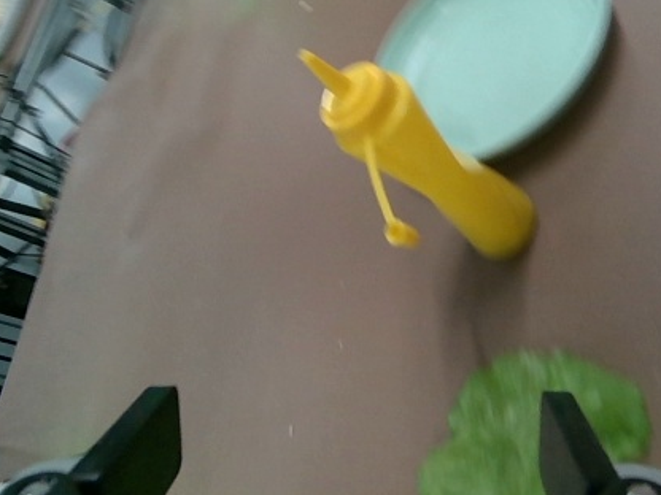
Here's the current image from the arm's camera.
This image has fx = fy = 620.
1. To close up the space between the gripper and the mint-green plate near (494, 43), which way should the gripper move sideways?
right
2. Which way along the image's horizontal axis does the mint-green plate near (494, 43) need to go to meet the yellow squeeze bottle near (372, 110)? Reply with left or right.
left
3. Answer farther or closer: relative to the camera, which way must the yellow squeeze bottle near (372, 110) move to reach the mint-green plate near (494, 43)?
farther
